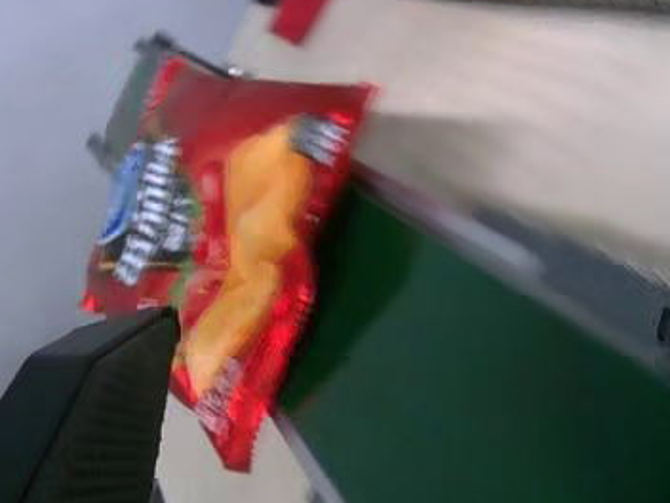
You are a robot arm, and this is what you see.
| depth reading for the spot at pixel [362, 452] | 0.218 meters |
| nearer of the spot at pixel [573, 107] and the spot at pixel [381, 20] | the spot at pixel [573, 107] |
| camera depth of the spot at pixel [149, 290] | 0.340 meters |
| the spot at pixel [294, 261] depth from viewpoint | 0.263 meters |
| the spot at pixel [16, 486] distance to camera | 0.061 meters |
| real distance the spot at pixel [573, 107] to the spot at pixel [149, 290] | 0.199 meters |
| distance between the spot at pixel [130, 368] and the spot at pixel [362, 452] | 0.143 meters |
